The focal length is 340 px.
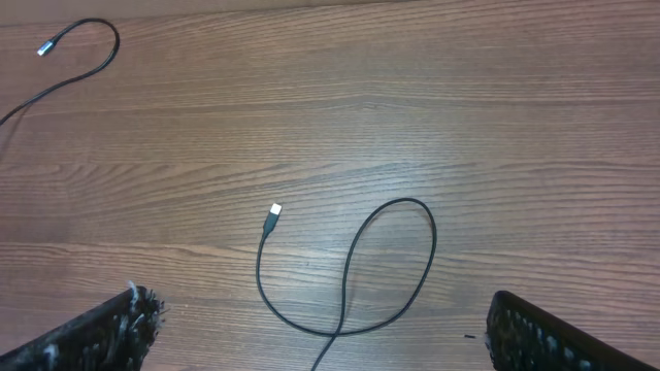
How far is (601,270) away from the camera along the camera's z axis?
41.4 cm

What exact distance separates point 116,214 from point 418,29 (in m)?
0.534

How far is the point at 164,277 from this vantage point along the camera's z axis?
478 millimetres

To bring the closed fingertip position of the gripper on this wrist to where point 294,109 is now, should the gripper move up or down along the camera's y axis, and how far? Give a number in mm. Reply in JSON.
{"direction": "up", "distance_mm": 146}

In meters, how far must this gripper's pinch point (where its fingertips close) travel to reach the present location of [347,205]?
0.371

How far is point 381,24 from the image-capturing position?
0.505 meters

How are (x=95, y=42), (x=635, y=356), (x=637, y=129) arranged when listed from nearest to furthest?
1. (x=635, y=356)
2. (x=637, y=129)
3. (x=95, y=42)

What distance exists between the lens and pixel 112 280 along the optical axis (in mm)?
487

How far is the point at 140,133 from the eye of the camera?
1.713 ft

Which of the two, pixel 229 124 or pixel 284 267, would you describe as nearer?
pixel 284 267

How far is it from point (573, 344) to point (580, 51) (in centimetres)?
54.7

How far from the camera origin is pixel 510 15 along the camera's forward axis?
0.483 m

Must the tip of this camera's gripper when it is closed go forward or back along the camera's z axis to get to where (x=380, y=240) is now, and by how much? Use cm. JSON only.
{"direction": "forward", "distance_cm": 35.7}

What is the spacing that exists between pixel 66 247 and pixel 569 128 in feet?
2.449

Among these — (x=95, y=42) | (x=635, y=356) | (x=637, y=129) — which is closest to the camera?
(x=635, y=356)

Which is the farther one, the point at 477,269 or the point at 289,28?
the point at 289,28

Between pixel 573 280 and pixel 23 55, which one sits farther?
pixel 23 55

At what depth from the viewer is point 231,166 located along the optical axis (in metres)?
0.495

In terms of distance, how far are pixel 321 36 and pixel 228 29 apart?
153 mm

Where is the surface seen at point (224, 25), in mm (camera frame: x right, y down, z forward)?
(-166, -256, 537)

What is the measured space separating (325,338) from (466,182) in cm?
28.0

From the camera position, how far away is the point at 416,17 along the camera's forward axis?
50.0 cm

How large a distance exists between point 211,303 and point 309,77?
35.5 cm

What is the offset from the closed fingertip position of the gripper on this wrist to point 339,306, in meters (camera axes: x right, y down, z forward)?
(0.017, 0.128, 0.349)

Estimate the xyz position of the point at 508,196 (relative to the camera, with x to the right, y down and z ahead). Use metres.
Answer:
(0.241, 0.016, 0.442)

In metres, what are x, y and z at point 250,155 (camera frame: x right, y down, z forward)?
(-0.114, -0.043, 0.495)

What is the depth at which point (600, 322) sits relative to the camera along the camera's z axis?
1.327ft
